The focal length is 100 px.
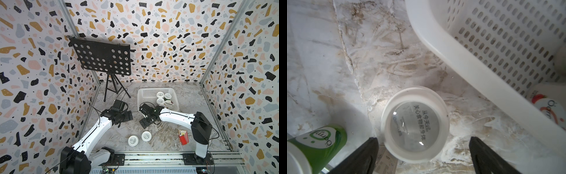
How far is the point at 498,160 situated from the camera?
6.6 cm

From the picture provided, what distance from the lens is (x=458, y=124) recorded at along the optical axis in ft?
0.564

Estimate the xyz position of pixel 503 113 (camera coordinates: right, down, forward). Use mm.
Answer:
(136, 43, 167)

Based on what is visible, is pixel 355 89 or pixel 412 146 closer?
pixel 412 146

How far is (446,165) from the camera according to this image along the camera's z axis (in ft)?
0.593

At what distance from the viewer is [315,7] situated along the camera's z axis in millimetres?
160

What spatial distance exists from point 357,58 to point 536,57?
0.286 meters

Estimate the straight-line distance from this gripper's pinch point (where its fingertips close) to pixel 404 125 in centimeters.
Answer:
2.6

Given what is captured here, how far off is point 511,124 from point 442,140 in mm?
153

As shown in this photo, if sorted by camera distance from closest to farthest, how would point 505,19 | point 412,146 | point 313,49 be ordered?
point 412,146 < point 505,19 < point 313,49

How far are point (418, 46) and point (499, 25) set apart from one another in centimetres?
12.6

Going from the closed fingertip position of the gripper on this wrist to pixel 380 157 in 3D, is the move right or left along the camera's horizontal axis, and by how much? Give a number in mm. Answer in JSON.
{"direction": "left", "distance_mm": 66}

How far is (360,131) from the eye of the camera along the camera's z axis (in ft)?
0.588

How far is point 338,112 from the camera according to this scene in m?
0.177

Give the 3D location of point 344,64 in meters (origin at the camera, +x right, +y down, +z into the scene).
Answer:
(-0.138, -0.036, 0.168)

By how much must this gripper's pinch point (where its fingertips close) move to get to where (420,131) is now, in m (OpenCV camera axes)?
(-0.005, -0.006, 0.010)

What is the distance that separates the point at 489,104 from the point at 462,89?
0.052 meters

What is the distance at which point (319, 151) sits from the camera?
0.429 ft

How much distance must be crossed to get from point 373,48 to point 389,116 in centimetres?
12.2

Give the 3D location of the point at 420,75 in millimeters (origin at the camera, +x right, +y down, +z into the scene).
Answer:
(-7, -17, 165)

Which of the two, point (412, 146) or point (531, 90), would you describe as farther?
point (531, 90)

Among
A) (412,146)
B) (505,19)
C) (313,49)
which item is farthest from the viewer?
(313,49)

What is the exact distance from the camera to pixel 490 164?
6.9cm

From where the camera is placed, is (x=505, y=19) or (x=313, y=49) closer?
(x=505, y=19)

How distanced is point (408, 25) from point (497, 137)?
234mm

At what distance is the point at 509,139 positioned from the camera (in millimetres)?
172

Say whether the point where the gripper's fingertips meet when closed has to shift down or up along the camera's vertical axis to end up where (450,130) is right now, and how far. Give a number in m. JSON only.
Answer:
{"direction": "down", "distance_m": 0.021}
